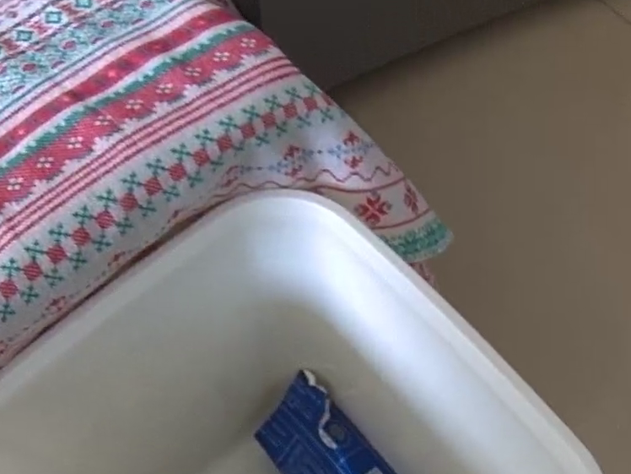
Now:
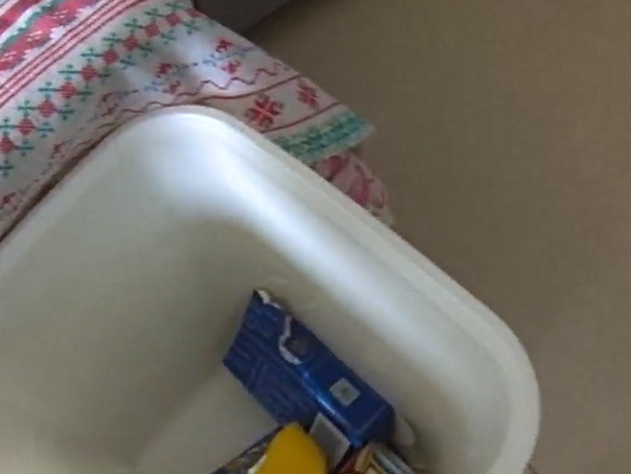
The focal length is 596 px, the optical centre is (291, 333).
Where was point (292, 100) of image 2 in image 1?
[399, 202]
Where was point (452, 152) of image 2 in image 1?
[491, 255]
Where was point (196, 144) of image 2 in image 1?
[299, 228]
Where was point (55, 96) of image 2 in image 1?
[187, 161]
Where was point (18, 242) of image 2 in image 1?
[113, 300]
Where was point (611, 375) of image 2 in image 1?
out of view
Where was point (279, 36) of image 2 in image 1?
hidden
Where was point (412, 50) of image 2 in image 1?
[462, 148]
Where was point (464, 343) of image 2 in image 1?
[541, 460]
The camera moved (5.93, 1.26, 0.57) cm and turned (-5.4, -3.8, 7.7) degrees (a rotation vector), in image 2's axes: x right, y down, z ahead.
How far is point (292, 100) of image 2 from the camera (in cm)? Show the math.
Match in image 1: (399, 202)
Lens distortion: too large to triangulate
Depth by eye: about 26.6 cm
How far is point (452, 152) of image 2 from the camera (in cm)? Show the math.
Match in image 1: (491, 255)
Lens distortion: too large to triangulate
Depth by eye: about 47.7 cm
